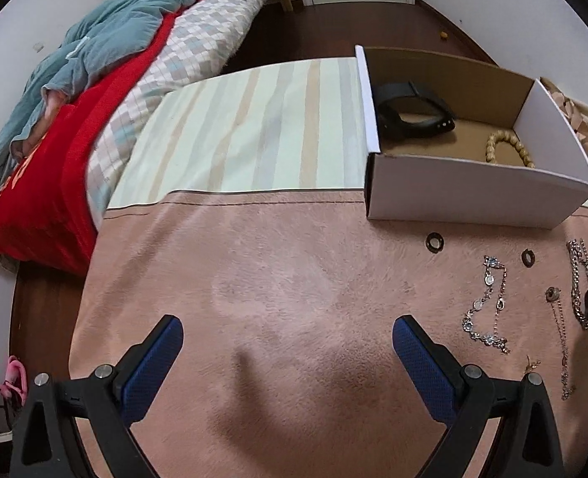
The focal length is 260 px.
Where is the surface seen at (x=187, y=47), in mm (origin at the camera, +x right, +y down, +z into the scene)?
(-196, -362, 354)

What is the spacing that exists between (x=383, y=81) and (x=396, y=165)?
0.375ft

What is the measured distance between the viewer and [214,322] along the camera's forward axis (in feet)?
0.535

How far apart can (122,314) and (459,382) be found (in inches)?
9.13

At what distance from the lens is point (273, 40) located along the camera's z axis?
115.9cm

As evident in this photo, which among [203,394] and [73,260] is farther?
[73,260]

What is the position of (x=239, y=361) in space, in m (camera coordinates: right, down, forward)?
(-0.035, 0.079, 0.150)

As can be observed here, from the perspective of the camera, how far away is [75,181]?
0.221m

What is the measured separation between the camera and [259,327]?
157 millimetres

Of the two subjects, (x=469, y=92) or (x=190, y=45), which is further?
(x=190, y=45)

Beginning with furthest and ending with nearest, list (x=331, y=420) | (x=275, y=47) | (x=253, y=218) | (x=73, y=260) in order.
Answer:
(x=275, y=47) → (x=73, y=260) → (x=253, y=218) → (x=331, y=420)

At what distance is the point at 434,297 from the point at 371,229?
62 millimetres

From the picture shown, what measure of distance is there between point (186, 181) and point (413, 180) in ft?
0.612

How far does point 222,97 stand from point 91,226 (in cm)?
22.9

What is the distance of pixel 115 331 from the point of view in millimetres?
172

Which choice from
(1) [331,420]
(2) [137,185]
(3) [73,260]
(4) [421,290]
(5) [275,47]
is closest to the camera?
(1) [331,420]

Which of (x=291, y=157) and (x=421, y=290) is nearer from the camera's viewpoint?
(x=421, y=290)

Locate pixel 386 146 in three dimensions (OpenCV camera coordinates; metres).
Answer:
(0.075, -0.075, 0.189)

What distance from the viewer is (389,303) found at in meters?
0.147

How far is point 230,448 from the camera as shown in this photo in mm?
125

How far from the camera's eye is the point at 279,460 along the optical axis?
0.387 feet

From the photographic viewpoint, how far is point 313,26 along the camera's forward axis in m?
1.167

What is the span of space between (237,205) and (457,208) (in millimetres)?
159
